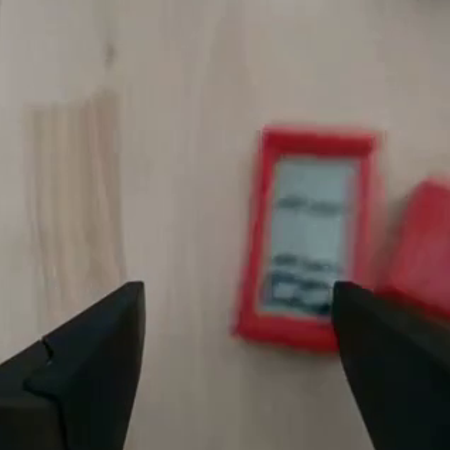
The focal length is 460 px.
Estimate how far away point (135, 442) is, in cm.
12.9
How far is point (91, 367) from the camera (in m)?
0.068
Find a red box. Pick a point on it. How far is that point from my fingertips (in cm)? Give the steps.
Where the fingertips would meet: at (246, 304), depth ≈ 10.9 cm
Red box: at (309, 221), depth ≈ 13.1 cm
Ahead = object depth - fingertip depth = 13.1 - 10.9 = 2.2 cm
Right of the fingertips ≈ 2.0 cm
Down from the fingertips ≈ -2.0 cm
Straight-line distance = sqrt(ahead^2 + right^2 + down^2) = sqrt(2.2^2 + 2.0^2 + (-2.0)^2) = 3.6 cm
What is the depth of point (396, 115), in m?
0.148
